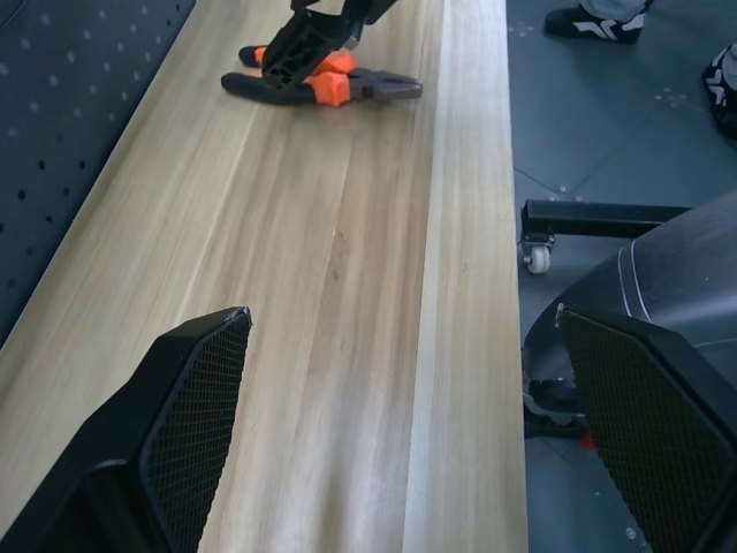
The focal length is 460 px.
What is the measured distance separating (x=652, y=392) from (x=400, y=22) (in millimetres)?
392

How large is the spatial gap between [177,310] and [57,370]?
0.07 metres

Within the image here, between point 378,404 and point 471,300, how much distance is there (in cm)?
7.7

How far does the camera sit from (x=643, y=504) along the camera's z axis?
0.07 m

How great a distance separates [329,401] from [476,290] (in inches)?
3.93

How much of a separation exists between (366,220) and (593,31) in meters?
1.52

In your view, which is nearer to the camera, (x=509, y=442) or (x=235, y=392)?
(x=235, y=392)

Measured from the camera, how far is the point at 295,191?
29.8 cm

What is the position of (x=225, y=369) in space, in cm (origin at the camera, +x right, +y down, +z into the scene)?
(-2.8, 1.8, 8.8)

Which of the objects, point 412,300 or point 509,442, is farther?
point 412,300

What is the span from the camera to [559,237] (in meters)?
1.04

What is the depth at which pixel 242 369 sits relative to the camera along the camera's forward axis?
0.10 m

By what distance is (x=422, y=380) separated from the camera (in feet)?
0.76

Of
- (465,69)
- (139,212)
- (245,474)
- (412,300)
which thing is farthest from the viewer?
(465,69)

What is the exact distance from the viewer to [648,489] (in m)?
0.07

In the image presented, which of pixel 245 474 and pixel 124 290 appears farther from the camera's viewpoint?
pixel 124 290

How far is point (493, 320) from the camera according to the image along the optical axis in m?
0.24

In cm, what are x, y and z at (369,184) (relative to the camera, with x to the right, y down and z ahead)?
(0.1, -6.1, 29.7)

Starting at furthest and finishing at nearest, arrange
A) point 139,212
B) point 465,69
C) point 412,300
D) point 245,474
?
point 465,69 > point 139,212 > point 412,300 > point 245,474

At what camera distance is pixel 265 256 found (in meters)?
0.28

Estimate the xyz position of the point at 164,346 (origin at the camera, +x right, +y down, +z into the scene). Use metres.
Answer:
(-0.035, 0.012, 0.078)

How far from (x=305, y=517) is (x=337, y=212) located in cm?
17.2

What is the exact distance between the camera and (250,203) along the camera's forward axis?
0.973 ft
